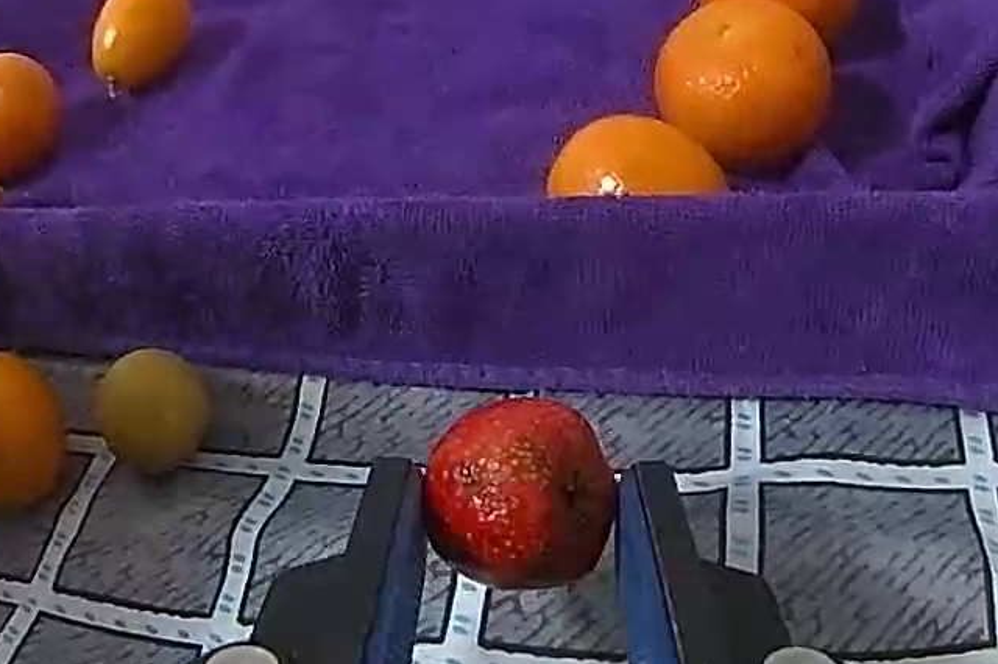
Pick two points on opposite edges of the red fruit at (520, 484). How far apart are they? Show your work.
Real span ~ 2.3 cm
Edge pixels: (520, 398), (520, 586)
Span in pixels = 586 - 398 = 188 px
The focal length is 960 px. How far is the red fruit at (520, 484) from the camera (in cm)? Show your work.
Distance = focal length * real span / span in pixels = 960 * 2.3 / 188 = 11.7 cm
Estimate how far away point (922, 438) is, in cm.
15.7
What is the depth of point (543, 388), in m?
0.180
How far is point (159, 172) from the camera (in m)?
0.254
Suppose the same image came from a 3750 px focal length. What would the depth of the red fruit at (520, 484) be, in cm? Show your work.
Distance = focal length * real span / span in pixels = 3750 * 2.3 / 188 = 45.9 cm
